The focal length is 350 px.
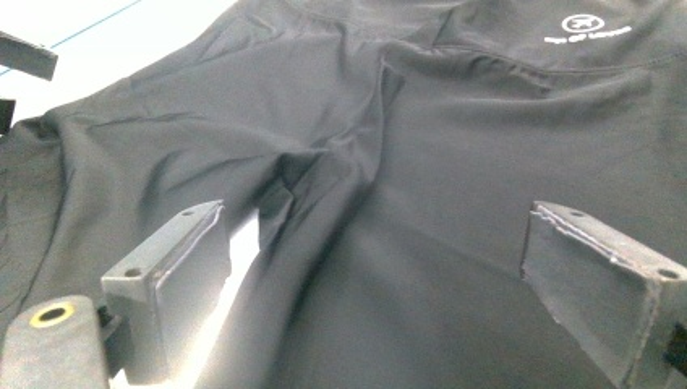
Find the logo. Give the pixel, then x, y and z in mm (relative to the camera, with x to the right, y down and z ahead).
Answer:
(588,26), at (172, -117, 244)

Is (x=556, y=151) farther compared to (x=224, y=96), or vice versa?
(x=224, y=96)

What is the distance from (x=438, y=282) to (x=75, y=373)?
12.6 centimetres

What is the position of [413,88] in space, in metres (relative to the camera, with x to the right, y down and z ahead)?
(0.046, -0.068, 0.227)

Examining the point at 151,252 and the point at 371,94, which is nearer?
the point at 151,252

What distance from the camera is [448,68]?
23.2 centimetres

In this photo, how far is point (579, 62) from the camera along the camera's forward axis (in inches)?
8.74

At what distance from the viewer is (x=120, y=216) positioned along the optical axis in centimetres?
19.1

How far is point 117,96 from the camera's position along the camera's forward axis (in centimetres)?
26.5

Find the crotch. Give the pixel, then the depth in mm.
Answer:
(294, 172), 176 mm

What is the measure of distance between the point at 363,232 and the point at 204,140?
123 millimetres

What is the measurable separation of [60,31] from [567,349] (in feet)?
1.577

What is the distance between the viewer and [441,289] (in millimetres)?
145

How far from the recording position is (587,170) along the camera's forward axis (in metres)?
0.171

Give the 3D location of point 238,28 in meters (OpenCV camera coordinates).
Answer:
(-0.091, -0.146, 0.308)

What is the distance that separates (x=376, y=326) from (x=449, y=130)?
0.385 ft

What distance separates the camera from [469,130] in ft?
0.649

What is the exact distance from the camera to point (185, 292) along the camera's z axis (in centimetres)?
7.1

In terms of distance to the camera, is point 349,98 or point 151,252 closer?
point 151,252
